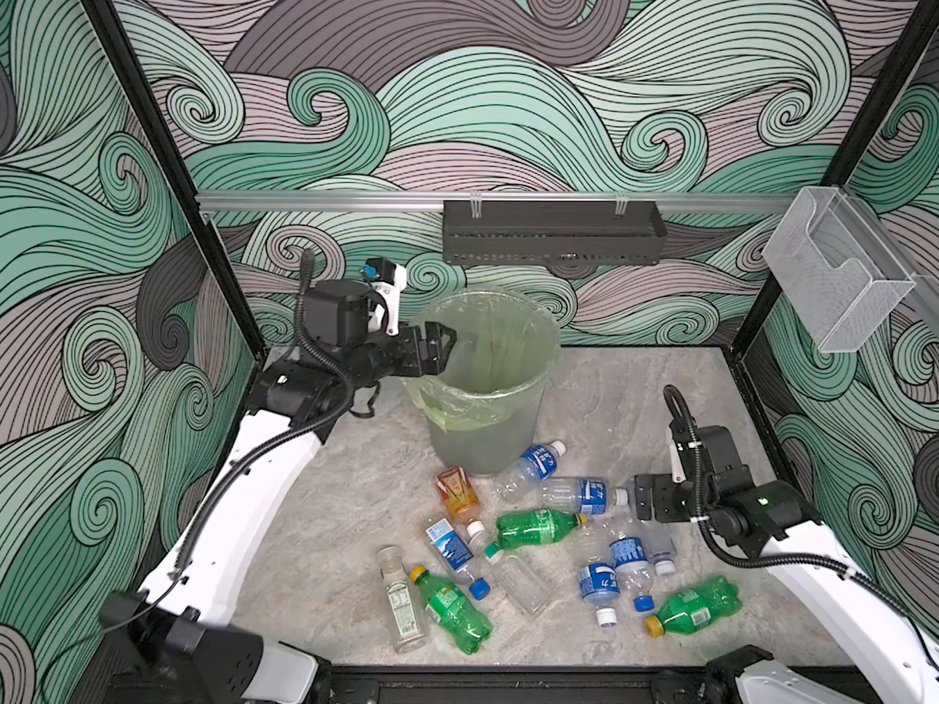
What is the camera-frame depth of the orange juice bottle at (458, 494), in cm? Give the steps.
Opposite edges: (443, 467), (474, 521)
Real size ≈ 11.4 cm
Apparent size = √((474 - 443)² + (521 - 467)²) = 62 px
Focal length ≈ 510 px
Depth = focal length · real size / apparent size = 510 · 11.4 / 62 = 93.8 cm
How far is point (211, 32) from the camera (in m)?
0.77
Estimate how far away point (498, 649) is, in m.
0.81
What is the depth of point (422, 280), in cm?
113.5
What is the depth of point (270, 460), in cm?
45.2
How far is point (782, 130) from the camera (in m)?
0.88
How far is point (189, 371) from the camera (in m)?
0.99
